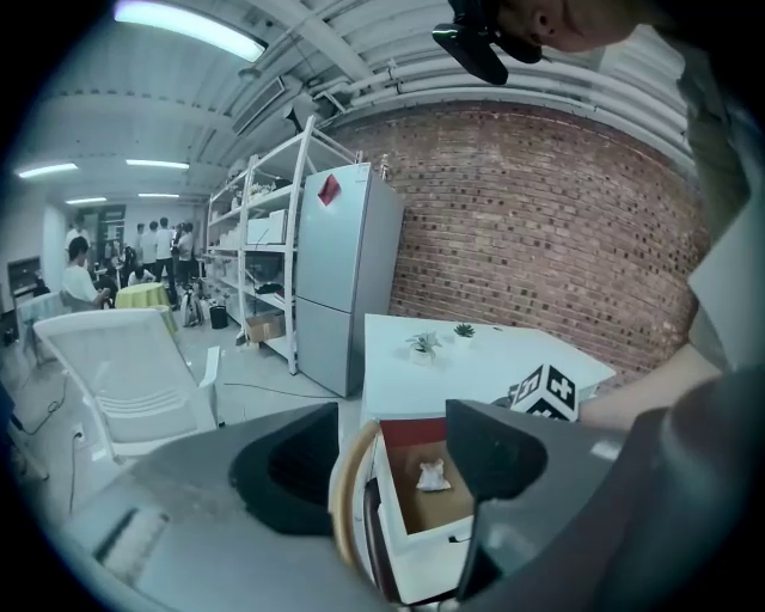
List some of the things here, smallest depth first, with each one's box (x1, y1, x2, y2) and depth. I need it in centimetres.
1. small potted plant: [406, 332, 441, 366], 45.7 cm
2. small potted plant: [454, 324, 476, 348], 59.0 cm
3. gray refrigerator: [295, 164, 404, 397], 88.2 cm
4. white metal shelf: [208, 117, 355, 374], 107.5 cm
5. white storage box: [246, 210, 287, 245], 120.3 cm
6. cardboard box: [245, 314, 284, 342], 136.2 cm
7. black trash can: [209, 305, 228, 329], 171.4 cm

